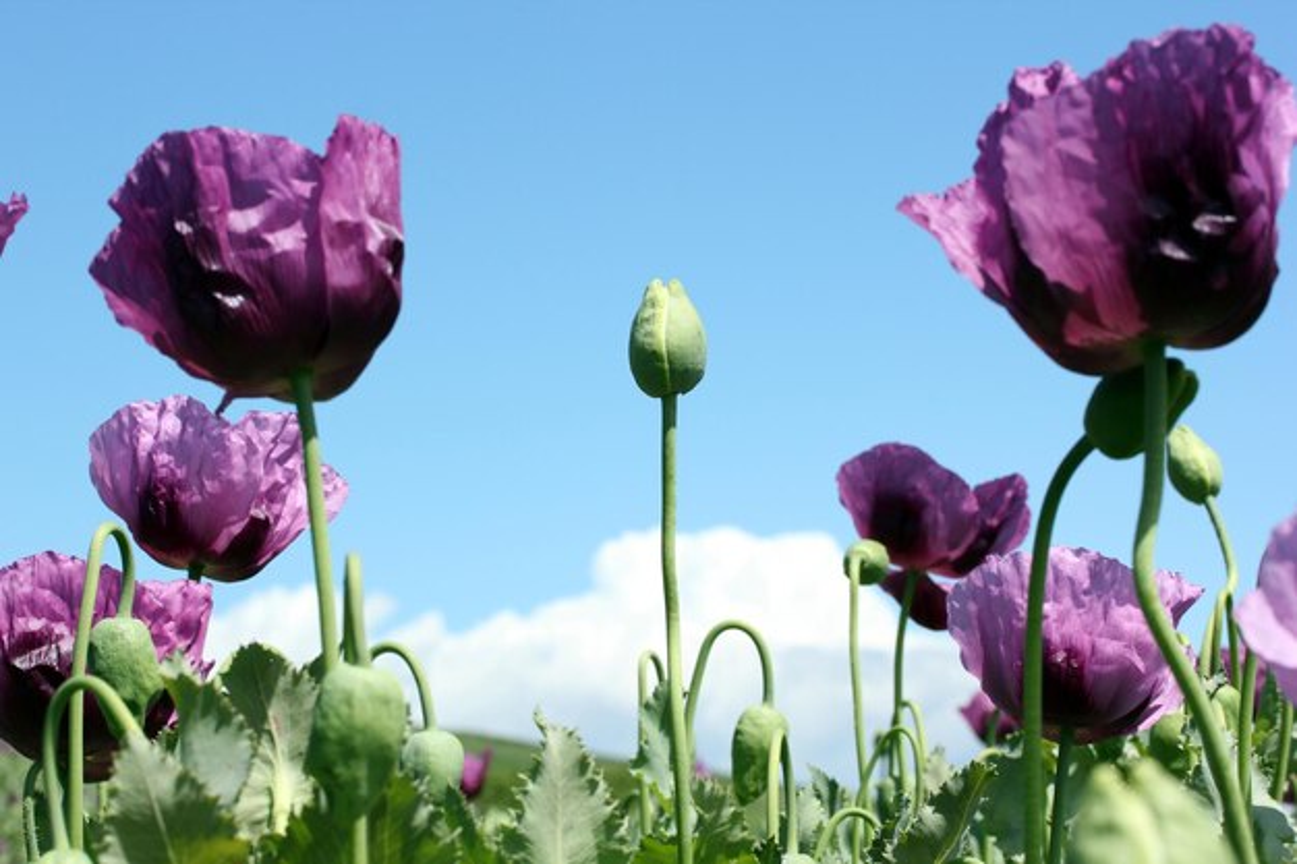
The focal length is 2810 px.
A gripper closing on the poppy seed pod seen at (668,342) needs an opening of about 2cm.
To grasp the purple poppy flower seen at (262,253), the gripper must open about 8cm.
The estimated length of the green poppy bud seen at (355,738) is 4cm.
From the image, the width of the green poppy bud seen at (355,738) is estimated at 2cm.
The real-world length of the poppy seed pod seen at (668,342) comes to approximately 3cm.
